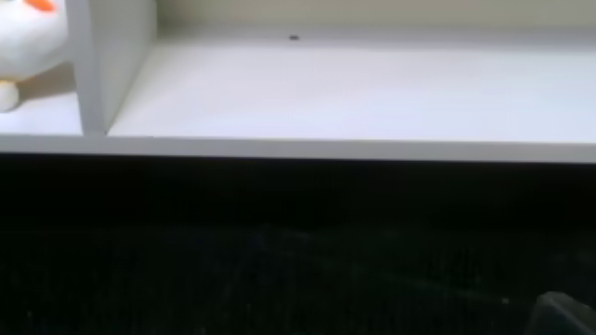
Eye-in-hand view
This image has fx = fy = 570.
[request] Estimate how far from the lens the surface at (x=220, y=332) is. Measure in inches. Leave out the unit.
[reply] 12.4
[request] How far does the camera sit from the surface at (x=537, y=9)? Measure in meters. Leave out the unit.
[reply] 0.472
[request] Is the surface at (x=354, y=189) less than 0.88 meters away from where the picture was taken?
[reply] Yes.
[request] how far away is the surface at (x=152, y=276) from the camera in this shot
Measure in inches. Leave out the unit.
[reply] 13.7
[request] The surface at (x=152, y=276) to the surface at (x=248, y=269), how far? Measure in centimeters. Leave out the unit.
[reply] 5.9
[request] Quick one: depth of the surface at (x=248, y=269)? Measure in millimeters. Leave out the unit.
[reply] 359
